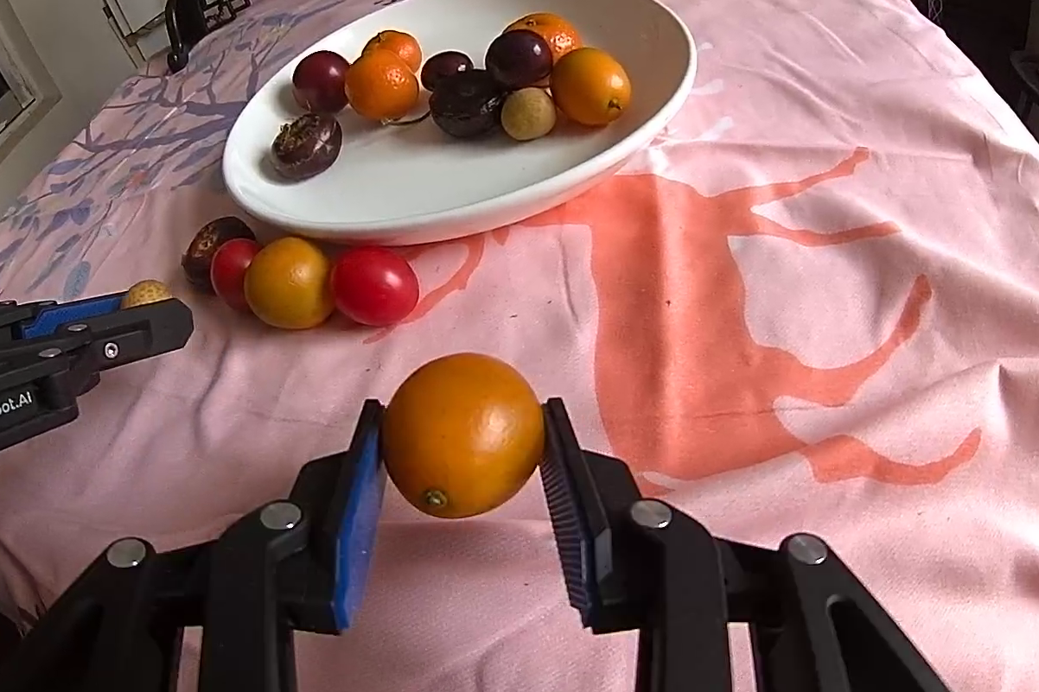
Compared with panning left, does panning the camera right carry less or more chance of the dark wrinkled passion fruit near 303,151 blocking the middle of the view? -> Less.
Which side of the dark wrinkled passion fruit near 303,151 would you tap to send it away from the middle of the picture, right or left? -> Right.
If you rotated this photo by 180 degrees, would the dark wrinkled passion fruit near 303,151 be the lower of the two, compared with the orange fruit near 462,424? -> Yes.
